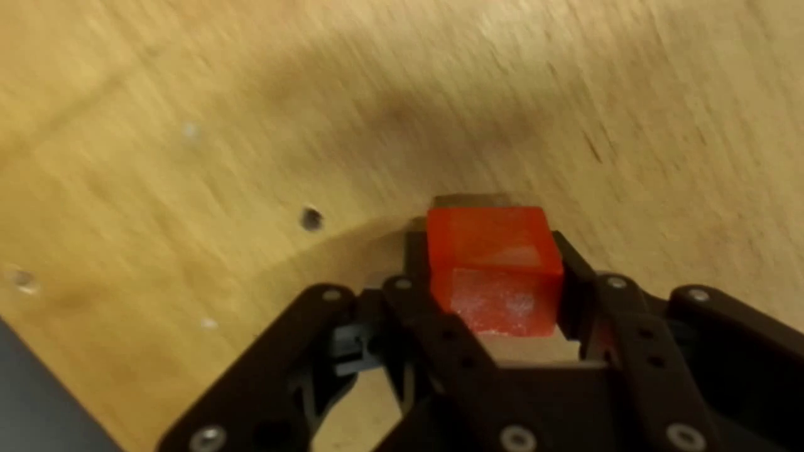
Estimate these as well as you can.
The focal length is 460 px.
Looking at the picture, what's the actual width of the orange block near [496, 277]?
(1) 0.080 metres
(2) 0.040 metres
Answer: 2
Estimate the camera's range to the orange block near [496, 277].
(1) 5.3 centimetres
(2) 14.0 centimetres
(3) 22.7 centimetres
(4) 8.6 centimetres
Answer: 2
